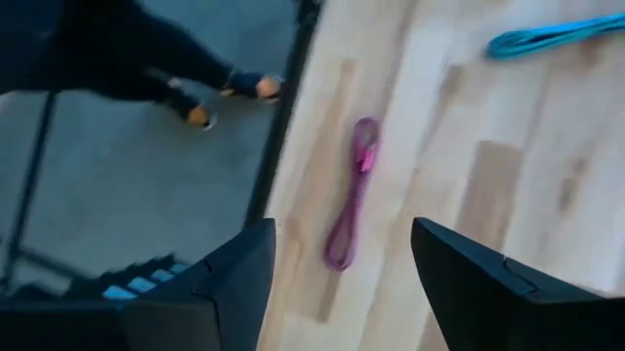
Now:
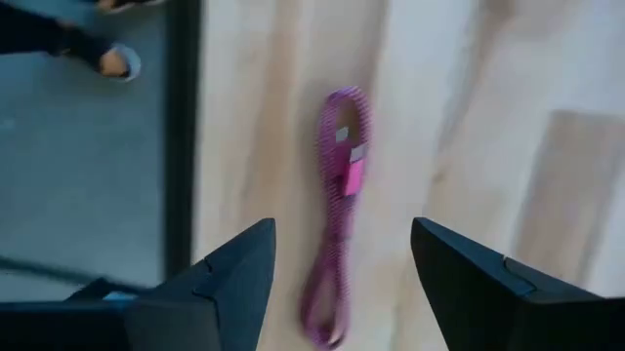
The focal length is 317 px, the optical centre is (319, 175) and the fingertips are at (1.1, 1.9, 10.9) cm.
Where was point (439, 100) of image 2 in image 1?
[419, 130]
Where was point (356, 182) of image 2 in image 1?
[369, 164]
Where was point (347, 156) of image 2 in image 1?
[365, 149]
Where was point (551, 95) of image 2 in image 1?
[480, 131]
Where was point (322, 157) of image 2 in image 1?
[352, 151]
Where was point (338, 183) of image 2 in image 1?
[359, 165]
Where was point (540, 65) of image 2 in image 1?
[474, 115]
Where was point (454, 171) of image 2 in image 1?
[425, 170]
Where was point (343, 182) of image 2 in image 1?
[361, 164]
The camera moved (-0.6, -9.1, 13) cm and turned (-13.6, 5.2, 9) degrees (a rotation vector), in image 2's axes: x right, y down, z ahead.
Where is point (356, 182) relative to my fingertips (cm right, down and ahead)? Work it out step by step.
Same point in image 1: (369, 164)
Lens distortion: small
With the camera's turn undone = (369, 164) rotated by (13.6, -5.2, -9) degrees = (333, 82)
Parallax in y = 82 − 182 = -100 px
Pixels from centre = 82 − 175 = -93 px
Depth = (focal length × move down − pixels from centre × move ahead) / parallax = (317 × (-9.1) − (-93) × 13) / (-100) = (-2884.7 − (-1209)) / (-100) = -1675.7 / (-100) = 16.8 cm
Right of the camera = (x − centre x) × depth / focal length = (356 − 319) × 16.8 / 317 = 2.0 cm
Down from the camera = (y − centre y) × depth / focal length = (182 − 175) × 16.8 / 317 = 0.4 cm
Offset = (right, down, depth) − fingertips = (2.0, 0.4, 16.8) − (1.1, 1.9, 10.9) = (0.9, -1.5, 5.9) cm
Would the fingertips close on that exact spot? no
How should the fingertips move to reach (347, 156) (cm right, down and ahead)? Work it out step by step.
Same point in image 1: (365, 149)
Lens distortion: small
With the camera's turn undone = (365, 149) rotated by (13.6, -5.2, -9) degrees = (327, 66)
Parallax in y = 66 − 156 = -90 px
Pixels from centre = 66 − 175 = -109 px
Depth = (focal length × move down − pixels from centre × move ahead) / parallax = (317 × (-9.1) − (-109) × 13) / (-90) = (-2884.7 − (-1417)) / (-90) = -1467.7 / (-90) = 16.3 cm
Right of the camera = (x − centre x) × depth / focal length = (347 − 319) × 16.3 / 317 = 1.4 cm
Down from the camera = (y − centre y) × depth / focal length = (156 − 175) × 16.3 / 317 = -1.0 cm
Offset = (right, down, depth) − fingertips = (1.4, -1.0, 16.3) − (1.1, 1.9, 10.9) = (0.3, -2.9, 5.4) cm
Would the fingertips close on that exact spot? no
